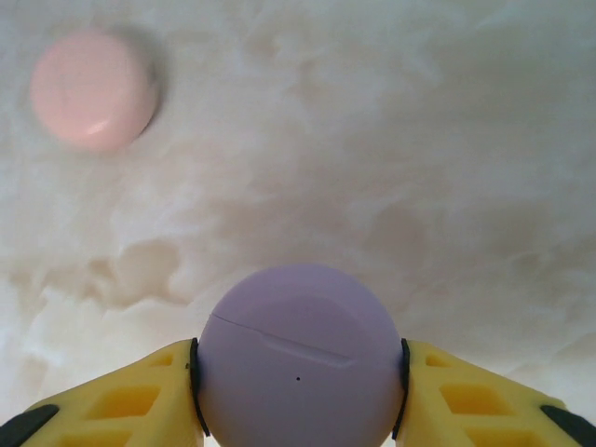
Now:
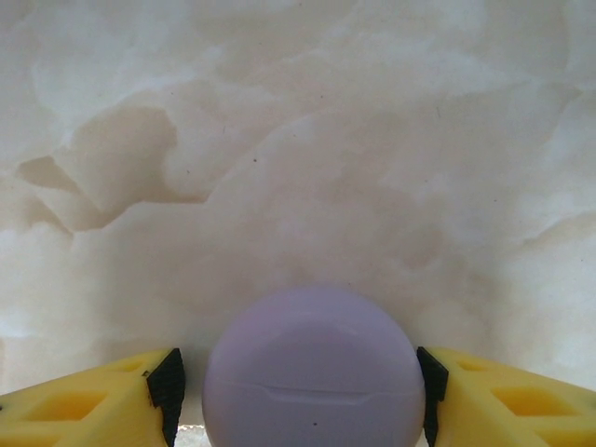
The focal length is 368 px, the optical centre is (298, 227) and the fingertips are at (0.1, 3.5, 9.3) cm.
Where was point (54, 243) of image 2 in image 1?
[94, 313]
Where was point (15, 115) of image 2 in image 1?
[96, 233]
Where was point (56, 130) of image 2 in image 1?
[115, 245]
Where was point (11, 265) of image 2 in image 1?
[66, 321]
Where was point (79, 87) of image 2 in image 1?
[134, 223]
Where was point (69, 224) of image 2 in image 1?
[106, 303]
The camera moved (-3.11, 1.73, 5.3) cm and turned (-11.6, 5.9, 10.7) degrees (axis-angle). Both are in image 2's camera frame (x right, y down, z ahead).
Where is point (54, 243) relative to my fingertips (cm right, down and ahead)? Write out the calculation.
In image 1: (94, 313)
Lens distortion: small
Corrected for the turn = (94, 313) rotated by (11.6, -5.9, -10.7) degrees = (64, 281)
Disparity in y = 281 - 243 = 38 px
Pixels from centre = 281 - 227 = 54 px
Depth = (focal length * move down - pixels from centre * move ahead) / disparity = (368 * 1.73 - 54 * 5.3) / 38 = (636.64 - 286.2) / 38 = 350.44 / 38 = 9.2 cm
Right of the camera = (x - centre x) * depth / focal length = (54 - 298) * 9.2 / 368 = -6.1 cm
Down from the camera = (y - centre y) * depth / focal length = (243 - 227) * 9.2 / 368 = 0.4 cm
From the fingertips = (right, down, depth) - fingertips = (-6.1, 0.4, 9.2) - (0.1, 3.5, 9.3) = (-6.2, -3.1, -0.1) cm
Between the fingers? no
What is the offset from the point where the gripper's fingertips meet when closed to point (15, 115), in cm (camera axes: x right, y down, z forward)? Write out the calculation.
In image 1: (96, 233)
Lens distortion: small
Corrected for the turn = (96, 233) rotated by (11.6, -5.9, -10.7) degrees = (40, 200)
Disparity in y = 200 - 115 = 85 px
Pixels from centre = 200 - 227 = -27 px
Depth = (focal length * move down - pixels from centre * move ahead) / disparity = (368 * 1.73 - (-27) * 5.3) / 85 = (636.64 - (-143.1)) / 85 = 779.74 / 85 = 9.2 cm
Right of the camera = (x - centre x) * depth / focal length = (15 - 298) * 9.2 / 368 = -7.1 cm
Down from the camera = (y - centre y) * depth / focal length = (115 - 227) * 9.2 / 368 = -2.8 cm
From the fingertips = (right, down, depth) - fingertips = (-7.1, -2.8, 9.2) - (0.1, 3.5, 9.3) = (-7.2, -6.3, -0.1) cm
Between the fingers? no
